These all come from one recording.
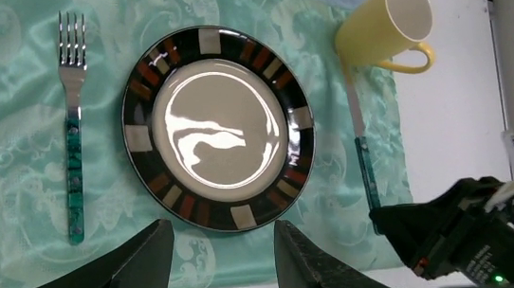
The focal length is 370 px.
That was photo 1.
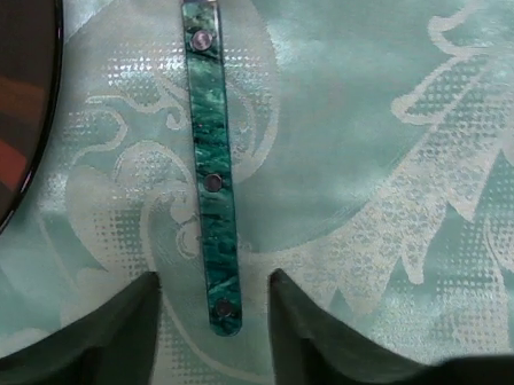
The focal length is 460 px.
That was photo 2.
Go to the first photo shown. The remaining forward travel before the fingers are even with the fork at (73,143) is 0.16 metres.
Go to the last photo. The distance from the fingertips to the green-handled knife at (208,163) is 0.04 metres.
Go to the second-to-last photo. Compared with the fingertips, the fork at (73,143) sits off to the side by 0.14 metres to the left.
